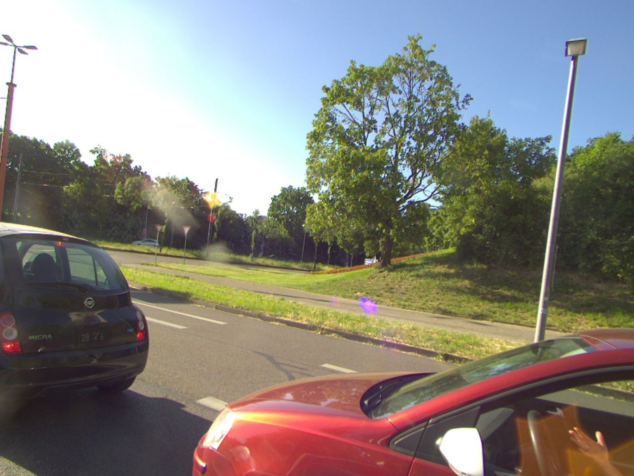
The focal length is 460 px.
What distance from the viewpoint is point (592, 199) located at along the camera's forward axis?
20.4m

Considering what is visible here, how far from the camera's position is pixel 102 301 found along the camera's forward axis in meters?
3.81

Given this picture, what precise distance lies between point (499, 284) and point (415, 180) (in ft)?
24.7

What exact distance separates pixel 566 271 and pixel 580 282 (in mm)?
1093

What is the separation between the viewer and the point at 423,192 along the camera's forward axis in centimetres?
2672

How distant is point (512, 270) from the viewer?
20.8 metres

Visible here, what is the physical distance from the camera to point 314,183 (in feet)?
81.6

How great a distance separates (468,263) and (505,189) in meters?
3.61

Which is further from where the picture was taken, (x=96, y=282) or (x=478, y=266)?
(x=478, y=266)

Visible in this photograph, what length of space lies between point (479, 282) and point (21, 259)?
1923 centimetres

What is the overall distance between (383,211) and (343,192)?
2.90 metres

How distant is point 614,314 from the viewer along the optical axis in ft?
52.2

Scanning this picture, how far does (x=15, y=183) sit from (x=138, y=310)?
67.9m

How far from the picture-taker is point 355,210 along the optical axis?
20501mm

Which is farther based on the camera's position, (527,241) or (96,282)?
(527,241)

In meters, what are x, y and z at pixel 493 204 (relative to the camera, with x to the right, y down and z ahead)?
(8.58, -1.56, 23.60)

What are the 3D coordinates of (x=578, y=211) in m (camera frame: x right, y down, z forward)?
(10.85, -1.04, 20.46)

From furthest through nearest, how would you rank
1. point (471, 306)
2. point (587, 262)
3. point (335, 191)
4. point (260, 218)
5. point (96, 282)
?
1. point (260, 218)
2. point (335, 191)
3. point (587, 262)
4. point (471, 306)
5. point (96, 282)

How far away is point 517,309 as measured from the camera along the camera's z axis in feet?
55.7

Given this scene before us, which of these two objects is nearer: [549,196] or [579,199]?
[579,199]

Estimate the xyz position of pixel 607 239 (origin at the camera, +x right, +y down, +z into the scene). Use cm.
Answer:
(1143, 9, 1941)

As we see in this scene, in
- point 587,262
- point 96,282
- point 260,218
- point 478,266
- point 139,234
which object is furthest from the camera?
point 139,234

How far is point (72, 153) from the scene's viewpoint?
7141cm
